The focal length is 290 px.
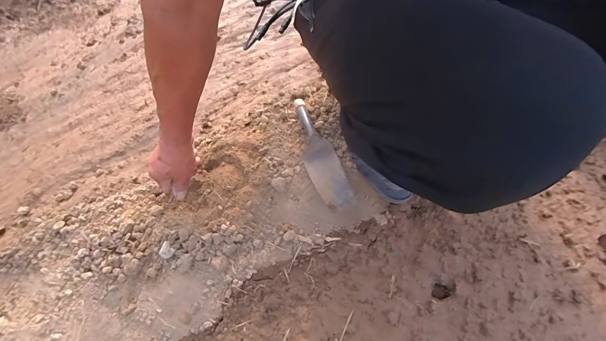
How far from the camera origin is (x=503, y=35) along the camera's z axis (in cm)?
21.7

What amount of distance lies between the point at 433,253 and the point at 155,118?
2.363 feet

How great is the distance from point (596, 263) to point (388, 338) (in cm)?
42.2

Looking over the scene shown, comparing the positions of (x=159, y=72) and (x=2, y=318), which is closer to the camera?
(x=159, y=72)

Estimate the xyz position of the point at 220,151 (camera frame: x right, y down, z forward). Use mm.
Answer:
(-179, -40, 629)

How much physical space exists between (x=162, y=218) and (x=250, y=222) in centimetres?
17.9

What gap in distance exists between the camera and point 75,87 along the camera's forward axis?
2.643 ft

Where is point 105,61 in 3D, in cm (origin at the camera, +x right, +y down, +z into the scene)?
(-57.7, -31.7, 84.5)

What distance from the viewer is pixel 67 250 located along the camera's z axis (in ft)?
1.84

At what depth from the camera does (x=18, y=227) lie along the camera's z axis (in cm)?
62.5

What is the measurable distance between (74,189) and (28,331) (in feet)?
0.94

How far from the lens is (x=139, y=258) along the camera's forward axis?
544 millimetres

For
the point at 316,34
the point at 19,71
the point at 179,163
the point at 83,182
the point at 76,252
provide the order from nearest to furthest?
the point at 316,34 < the point at 179,163 < the point at 76,252 < the point at 83,182 < the point at 19,71

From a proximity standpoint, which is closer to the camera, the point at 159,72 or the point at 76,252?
the point at 159,72

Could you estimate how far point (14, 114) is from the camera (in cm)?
77.6

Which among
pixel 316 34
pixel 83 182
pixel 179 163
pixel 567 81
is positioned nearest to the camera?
pixel 567 81

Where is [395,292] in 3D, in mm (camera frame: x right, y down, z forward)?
(178, 235, 559)

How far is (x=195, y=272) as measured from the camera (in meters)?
0.55

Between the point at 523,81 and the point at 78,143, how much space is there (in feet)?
2.88

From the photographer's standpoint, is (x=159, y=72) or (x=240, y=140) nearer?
(x=159, y=72)

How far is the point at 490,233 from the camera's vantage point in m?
0.59

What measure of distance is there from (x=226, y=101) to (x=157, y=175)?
0.995 feet

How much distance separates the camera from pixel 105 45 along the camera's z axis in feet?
2.88
